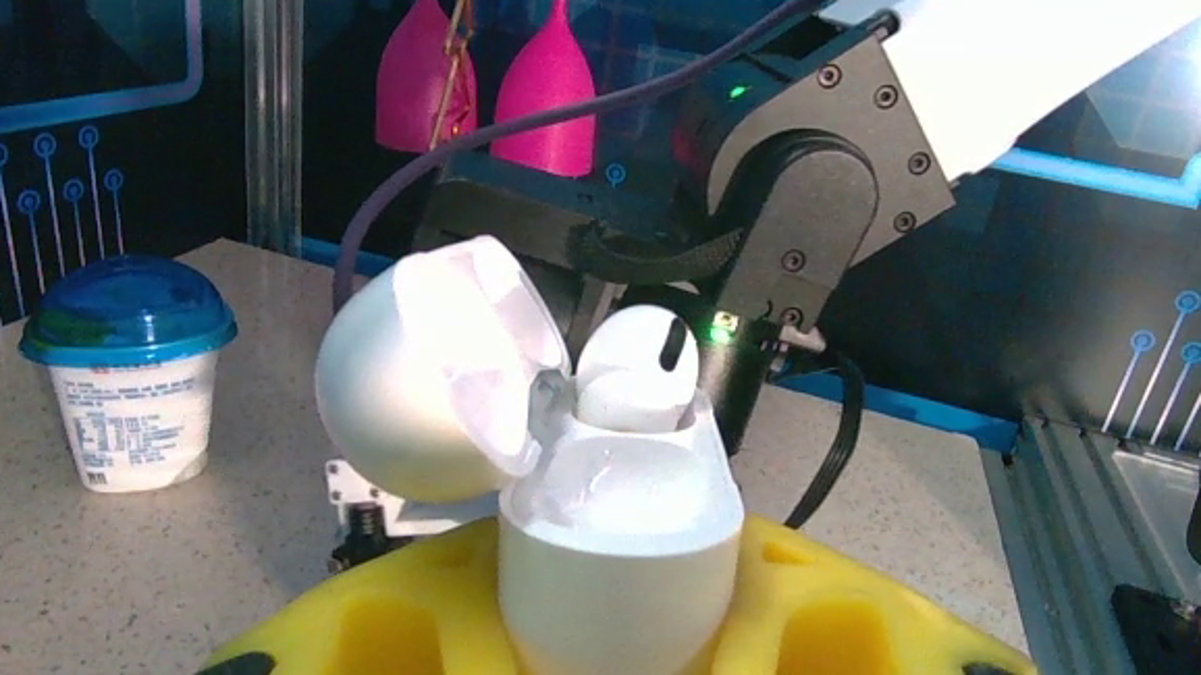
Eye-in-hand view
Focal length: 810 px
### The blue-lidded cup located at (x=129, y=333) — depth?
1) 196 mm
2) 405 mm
2

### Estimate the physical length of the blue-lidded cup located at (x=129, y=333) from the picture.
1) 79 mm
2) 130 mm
2

